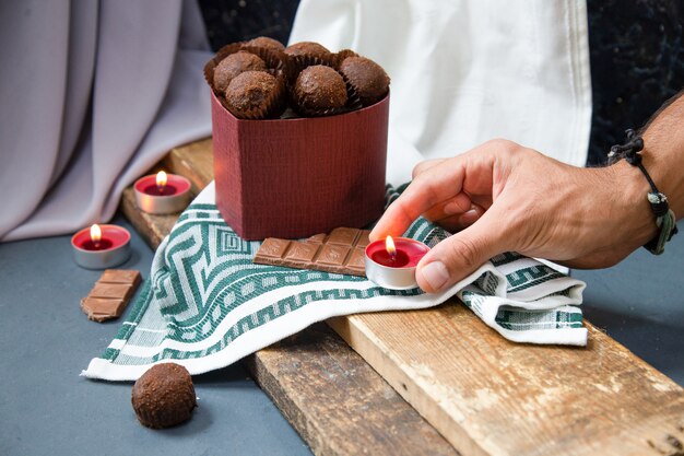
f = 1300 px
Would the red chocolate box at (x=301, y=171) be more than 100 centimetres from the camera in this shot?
nope
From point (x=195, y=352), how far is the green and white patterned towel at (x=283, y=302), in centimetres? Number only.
6.2
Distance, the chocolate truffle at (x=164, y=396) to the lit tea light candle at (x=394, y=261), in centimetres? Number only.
16.4
